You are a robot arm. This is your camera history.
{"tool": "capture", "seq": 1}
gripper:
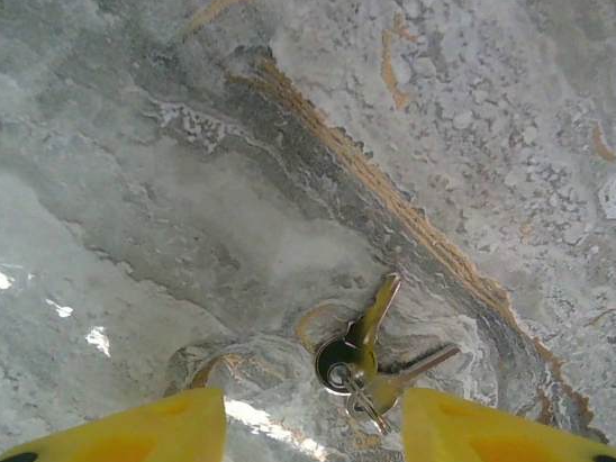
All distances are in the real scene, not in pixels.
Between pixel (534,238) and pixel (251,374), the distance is 0.072 meters.
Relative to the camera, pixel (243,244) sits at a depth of 0.089 meters.
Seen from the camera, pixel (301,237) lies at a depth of 0.091 meters.
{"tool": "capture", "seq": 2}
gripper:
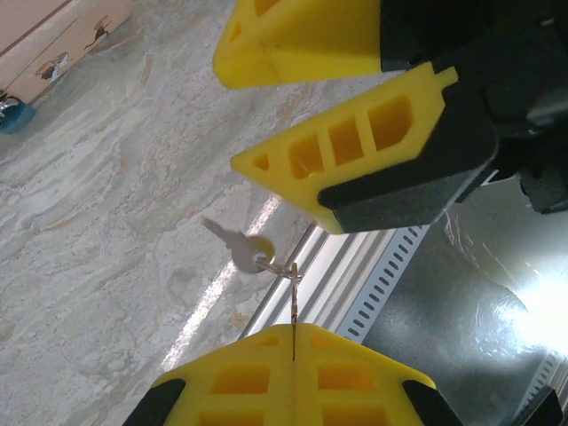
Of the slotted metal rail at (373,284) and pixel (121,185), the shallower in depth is pixel (121,185).
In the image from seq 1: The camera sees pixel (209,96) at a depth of 0.081 meters.
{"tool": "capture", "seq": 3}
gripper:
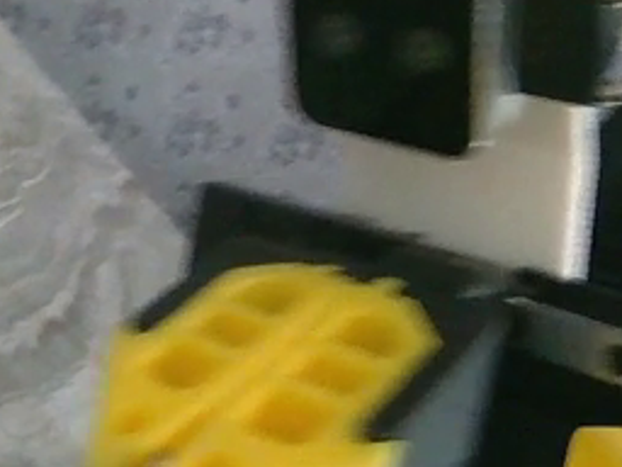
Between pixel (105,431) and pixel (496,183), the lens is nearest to pixel (105,431).
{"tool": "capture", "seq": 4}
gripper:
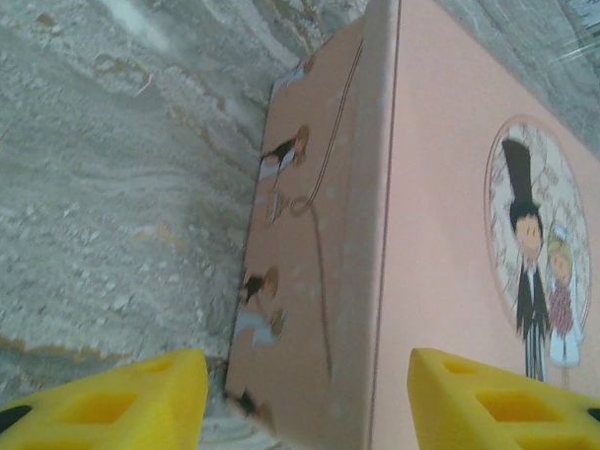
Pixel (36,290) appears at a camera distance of 0.134 meters.
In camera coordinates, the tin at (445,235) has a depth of 0.137 meters.
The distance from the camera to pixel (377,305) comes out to 0.113 meters.
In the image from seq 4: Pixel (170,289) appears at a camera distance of 0.161 meters.
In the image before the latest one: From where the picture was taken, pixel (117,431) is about 0.136 meters away.
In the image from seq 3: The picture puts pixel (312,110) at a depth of 0.188 meters.
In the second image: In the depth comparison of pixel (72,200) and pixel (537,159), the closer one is pixel (537,159).
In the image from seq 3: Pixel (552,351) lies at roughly 0.185 meters from the camera.
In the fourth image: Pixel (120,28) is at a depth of 0.162 meters.
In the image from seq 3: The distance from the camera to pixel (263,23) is 0.721 meters.
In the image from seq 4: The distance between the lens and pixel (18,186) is 0.134 meters.
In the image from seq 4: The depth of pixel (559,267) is 0.191 meters.
